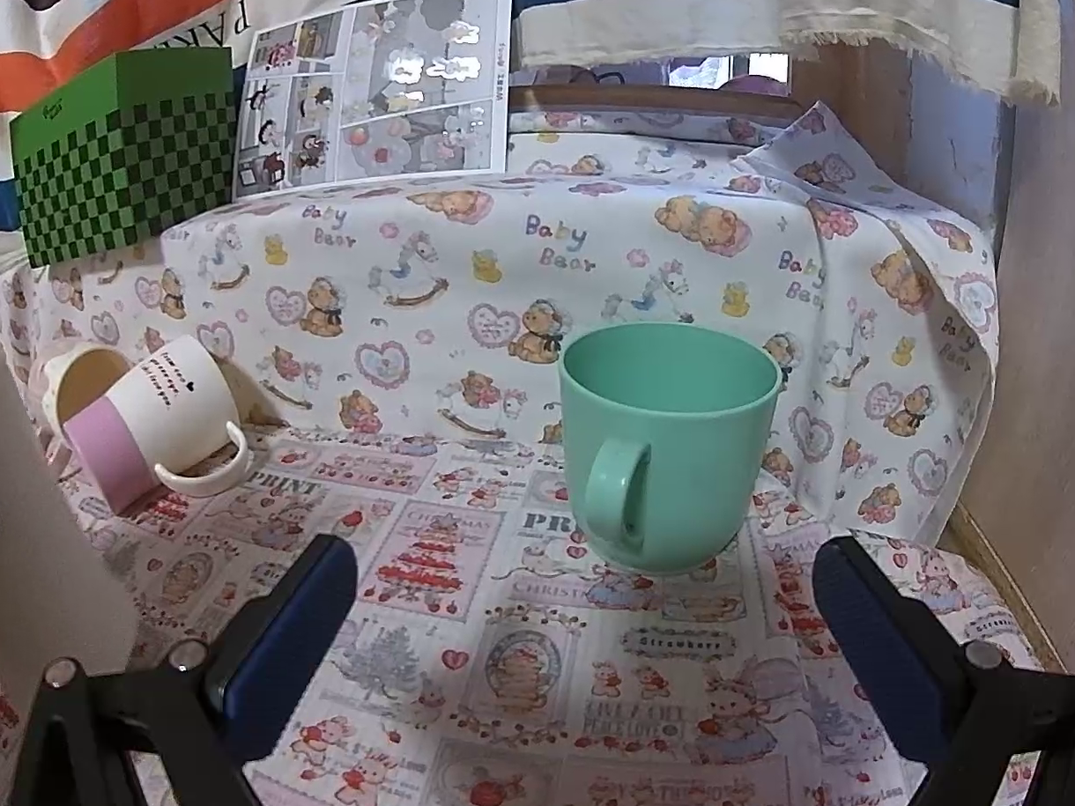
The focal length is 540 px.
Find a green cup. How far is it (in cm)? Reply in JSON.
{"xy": [651, 422], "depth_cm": 18.2}
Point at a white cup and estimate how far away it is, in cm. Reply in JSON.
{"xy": [166, 414], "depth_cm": 24.2}
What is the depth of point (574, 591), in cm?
21.9
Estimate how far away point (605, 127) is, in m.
0.346
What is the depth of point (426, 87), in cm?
33.3
